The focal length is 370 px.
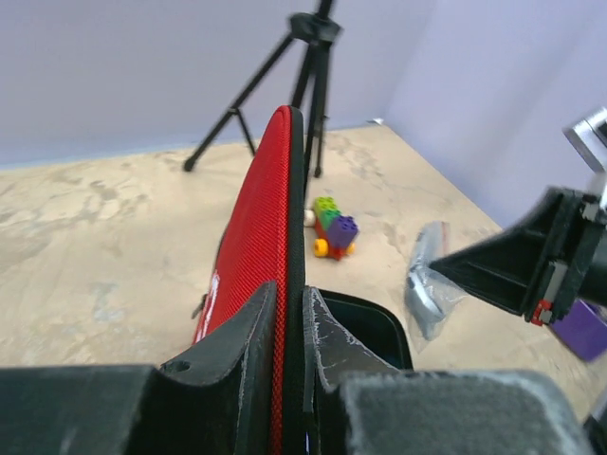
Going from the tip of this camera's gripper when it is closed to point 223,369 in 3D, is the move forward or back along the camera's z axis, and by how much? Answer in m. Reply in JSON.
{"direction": "back", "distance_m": 0.078}

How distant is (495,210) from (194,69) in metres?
0.68

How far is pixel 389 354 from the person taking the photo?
428 millimetres

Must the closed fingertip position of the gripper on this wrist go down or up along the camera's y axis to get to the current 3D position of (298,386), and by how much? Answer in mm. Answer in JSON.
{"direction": "down", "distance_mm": 24}

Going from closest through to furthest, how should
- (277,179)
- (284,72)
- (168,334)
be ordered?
(277,179) → (168,334) → (284,72)

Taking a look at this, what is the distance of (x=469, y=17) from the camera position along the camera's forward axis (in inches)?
30.41

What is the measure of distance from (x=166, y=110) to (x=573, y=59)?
722 mm

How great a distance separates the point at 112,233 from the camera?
0.50 metres

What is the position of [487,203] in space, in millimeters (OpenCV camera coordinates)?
(401, -62, 831)

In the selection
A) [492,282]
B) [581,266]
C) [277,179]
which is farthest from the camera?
[492,282]

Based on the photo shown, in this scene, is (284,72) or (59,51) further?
(284,72)

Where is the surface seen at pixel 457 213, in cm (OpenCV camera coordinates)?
(31.5, -3.6, 78.3)

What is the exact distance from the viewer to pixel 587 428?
1.659 ft

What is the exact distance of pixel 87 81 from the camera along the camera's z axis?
0.53m

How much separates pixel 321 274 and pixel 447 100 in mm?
560

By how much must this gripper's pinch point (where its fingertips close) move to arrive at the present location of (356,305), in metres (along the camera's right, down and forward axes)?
(0.062, 0.063, 0.283)

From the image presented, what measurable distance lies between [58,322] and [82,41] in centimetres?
37.2

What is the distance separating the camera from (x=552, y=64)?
0.68 meters

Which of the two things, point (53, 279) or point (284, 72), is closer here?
point (53, 279)

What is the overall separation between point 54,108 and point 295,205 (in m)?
0.54

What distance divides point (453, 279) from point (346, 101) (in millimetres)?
669

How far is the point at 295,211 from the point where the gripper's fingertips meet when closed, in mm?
38

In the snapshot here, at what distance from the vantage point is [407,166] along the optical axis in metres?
0.86

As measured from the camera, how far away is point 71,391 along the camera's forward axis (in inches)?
1.26

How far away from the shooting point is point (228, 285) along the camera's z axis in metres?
0.17

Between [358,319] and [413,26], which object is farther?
[413,26]

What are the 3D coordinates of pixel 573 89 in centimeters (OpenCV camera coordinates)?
(47.7, -25.5, 66.1)
